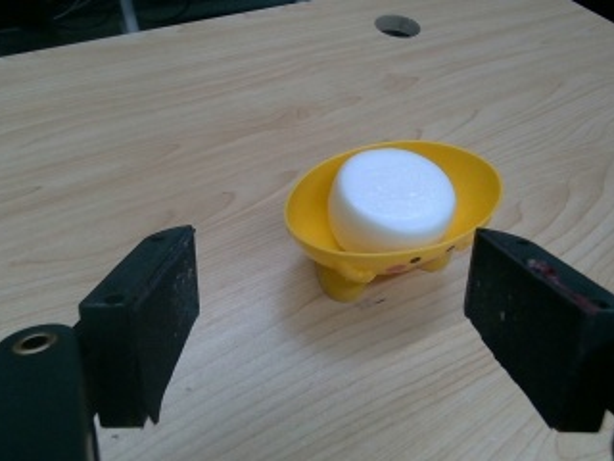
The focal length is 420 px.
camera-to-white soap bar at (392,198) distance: 21 cm
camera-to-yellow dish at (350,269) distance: 21 cm
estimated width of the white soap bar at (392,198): 6 cm
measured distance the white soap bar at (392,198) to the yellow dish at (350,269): 4 cm
